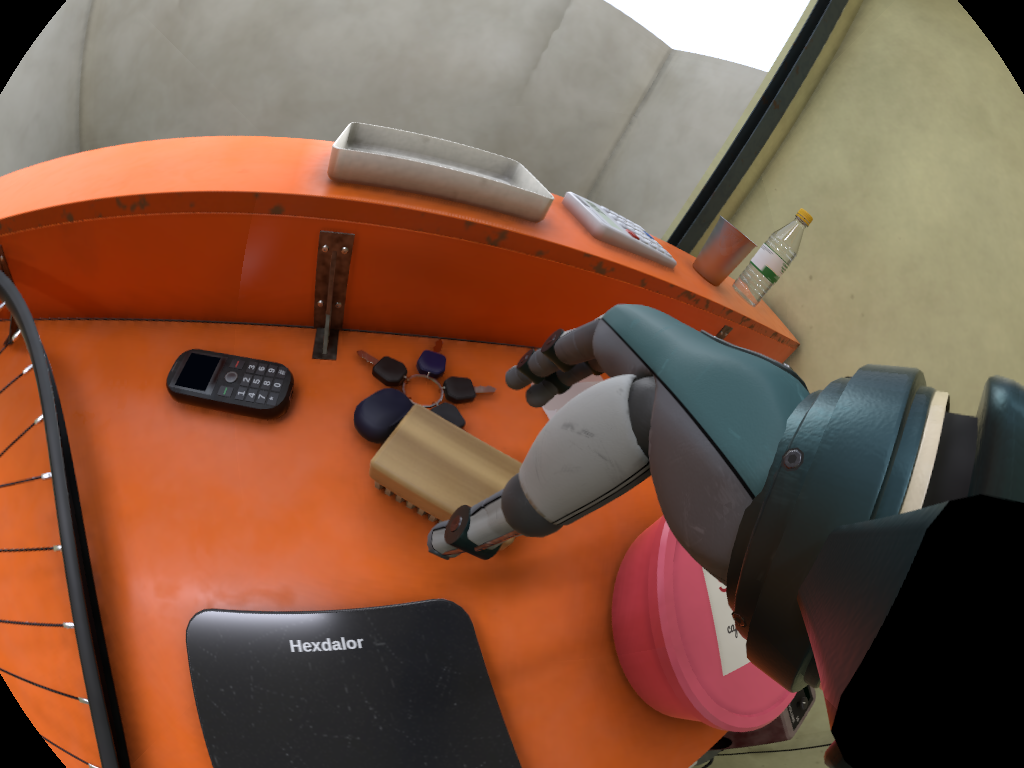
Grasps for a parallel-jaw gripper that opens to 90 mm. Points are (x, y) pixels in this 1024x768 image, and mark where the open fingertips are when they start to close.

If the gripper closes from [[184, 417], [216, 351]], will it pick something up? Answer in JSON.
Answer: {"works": true}

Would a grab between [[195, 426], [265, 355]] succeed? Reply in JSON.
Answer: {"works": true}

